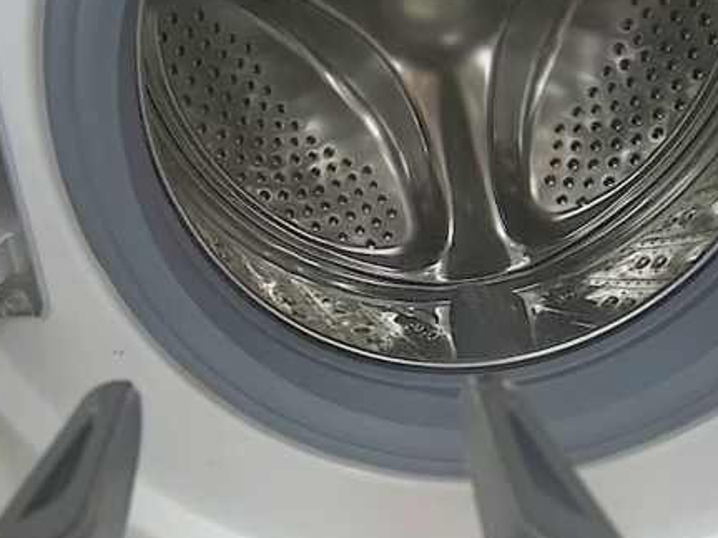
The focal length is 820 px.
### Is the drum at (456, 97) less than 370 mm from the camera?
no

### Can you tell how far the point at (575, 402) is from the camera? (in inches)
I'd say 15.3 in.

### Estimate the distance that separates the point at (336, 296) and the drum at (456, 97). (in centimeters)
Approximately 19.8 cm.

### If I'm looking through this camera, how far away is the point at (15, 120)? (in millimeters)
Somewhere near 331 mm.

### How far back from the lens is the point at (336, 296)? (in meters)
The depth is 0.740 m.

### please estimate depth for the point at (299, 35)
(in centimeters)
I'd estimate 67.4 cm.

